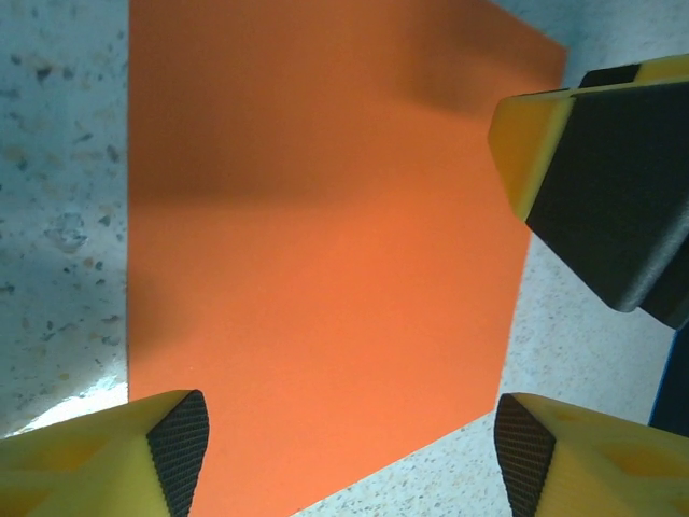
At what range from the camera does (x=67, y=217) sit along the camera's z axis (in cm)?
9.0

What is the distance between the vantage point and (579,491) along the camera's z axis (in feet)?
0.199

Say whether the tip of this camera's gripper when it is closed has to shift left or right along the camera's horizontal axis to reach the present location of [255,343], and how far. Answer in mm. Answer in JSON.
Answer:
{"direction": "left", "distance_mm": 28}

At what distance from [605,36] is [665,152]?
183mm

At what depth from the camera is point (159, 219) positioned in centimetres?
10.2

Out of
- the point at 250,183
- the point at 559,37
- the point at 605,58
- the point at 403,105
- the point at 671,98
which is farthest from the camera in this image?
the point at 605,58

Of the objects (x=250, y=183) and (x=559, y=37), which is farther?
(x=559, y=37)

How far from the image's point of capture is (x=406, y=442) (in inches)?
7.67

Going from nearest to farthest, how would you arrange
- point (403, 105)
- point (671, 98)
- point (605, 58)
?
point (671, 98) → point (403, 105) → point (605, 58)

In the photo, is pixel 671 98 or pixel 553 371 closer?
pixel 671 98

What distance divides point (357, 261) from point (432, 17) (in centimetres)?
8.8

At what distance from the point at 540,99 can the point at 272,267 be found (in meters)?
0.088

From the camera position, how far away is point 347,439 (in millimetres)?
167

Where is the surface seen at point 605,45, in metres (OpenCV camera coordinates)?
(0.144, -0.117, 0.229)

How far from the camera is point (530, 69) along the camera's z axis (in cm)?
18.8

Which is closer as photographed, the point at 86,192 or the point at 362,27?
the point at 86,192

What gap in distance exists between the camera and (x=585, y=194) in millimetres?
105

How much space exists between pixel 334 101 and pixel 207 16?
0.137ft

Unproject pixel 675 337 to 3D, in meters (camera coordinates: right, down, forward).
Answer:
(0.467, 0.112, 0.585)

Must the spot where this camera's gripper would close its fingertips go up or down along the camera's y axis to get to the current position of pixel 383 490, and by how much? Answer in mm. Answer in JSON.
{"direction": "down", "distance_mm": 73}

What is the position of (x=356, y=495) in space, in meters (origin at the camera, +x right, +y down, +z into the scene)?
(0.005, 0.103, 0.181)

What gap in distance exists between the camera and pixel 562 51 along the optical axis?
202 mm

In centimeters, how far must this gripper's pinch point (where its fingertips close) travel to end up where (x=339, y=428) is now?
7.6

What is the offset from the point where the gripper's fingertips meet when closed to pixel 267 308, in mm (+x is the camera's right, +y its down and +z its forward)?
(-25, -19, 35)

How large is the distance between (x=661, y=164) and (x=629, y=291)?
1.28 inches

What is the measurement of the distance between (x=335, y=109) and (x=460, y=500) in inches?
9.26

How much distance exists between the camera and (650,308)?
0.357ft
